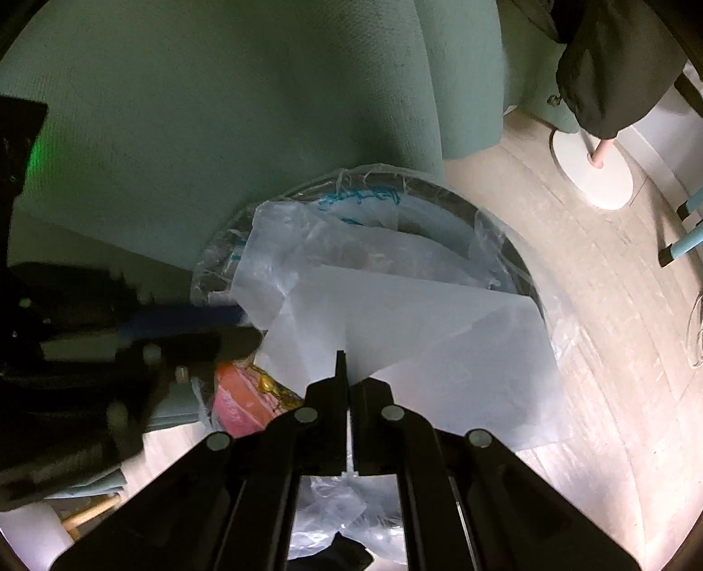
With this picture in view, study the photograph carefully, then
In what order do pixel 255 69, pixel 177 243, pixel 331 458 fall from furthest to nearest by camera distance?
pixel 177 243, pixel 255 69, pixel 331 458

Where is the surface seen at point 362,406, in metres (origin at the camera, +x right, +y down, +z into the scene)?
(0.004, 0.039, 0.083)

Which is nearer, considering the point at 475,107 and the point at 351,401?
the point at 351,401

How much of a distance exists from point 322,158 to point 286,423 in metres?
0.211

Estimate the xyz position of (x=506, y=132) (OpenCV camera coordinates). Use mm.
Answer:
(336, -334, 469)

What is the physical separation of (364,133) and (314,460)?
8.73 inches

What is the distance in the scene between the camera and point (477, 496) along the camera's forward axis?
47mm

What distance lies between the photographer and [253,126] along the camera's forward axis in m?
0.171

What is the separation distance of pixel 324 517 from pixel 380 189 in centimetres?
21.5

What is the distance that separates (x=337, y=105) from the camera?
0.585ft

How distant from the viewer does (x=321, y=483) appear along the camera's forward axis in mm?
142

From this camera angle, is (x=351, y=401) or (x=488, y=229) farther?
(x=488, y=229)

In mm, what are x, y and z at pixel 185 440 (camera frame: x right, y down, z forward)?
(-403, 377, 514)

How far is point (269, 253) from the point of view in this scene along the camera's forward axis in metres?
0.180

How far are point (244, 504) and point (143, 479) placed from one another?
3.249ft

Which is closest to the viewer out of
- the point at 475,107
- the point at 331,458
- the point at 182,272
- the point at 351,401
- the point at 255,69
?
the point at 331,458

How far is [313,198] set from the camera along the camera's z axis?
0.191 metres

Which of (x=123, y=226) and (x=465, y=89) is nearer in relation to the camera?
(x=123, y=226)

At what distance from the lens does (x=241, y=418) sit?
0.493ft

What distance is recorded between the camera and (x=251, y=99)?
0.153 meters

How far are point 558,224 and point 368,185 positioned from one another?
1.410 ft

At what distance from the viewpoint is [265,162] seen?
0.200 metres

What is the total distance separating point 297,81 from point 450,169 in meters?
0.415
